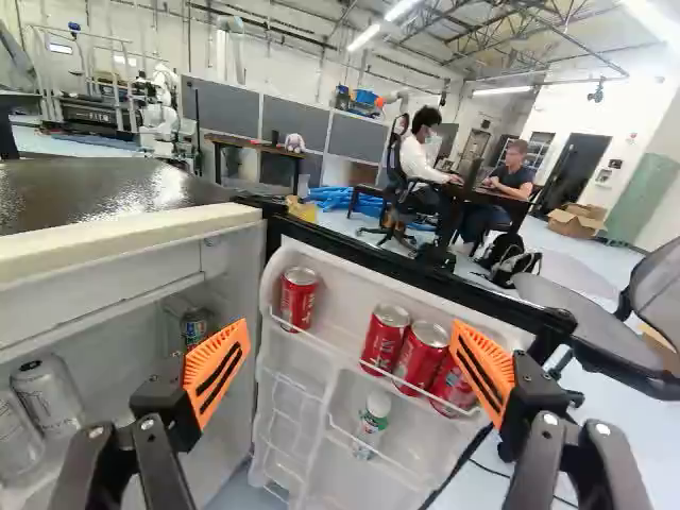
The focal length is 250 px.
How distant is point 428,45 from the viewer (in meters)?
6.363

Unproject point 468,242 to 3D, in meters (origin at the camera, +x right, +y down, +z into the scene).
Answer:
(1.343, -0.243, 2.903)

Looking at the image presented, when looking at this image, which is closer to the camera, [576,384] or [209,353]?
[209,353]

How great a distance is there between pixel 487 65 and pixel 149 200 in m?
8.738

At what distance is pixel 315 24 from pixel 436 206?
6.224m

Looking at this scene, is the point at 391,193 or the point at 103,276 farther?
the point at 391,193

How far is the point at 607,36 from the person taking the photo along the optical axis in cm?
441.7

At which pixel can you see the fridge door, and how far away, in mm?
(343, 289), 429 mm

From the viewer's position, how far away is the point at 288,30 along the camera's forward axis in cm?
565.0

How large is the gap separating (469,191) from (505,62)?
21.965ft

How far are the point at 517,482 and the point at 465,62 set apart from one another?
29.318ft

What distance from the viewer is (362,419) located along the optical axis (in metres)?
0.437

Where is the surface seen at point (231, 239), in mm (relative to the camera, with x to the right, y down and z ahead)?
(-234, -48, 498)

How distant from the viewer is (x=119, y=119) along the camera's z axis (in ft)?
13.357

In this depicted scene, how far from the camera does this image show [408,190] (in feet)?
7.478

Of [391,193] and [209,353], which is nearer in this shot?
[209,353]

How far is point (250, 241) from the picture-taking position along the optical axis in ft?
1.557

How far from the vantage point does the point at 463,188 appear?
211.0 centimetres
